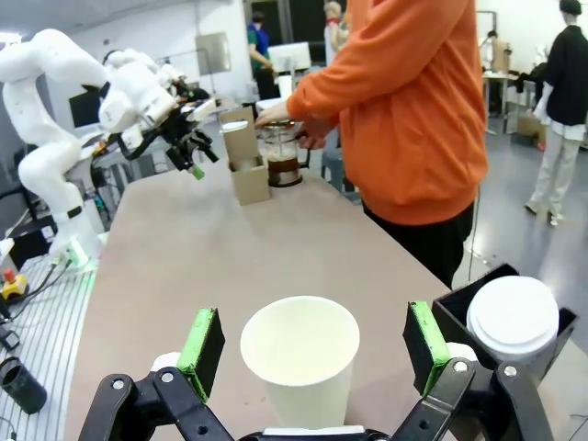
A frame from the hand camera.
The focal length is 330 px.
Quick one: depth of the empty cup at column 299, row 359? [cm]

23.5 centimetres

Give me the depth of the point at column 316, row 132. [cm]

83.6 centimetres

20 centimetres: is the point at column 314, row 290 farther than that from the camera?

Yes

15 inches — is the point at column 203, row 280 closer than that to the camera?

No

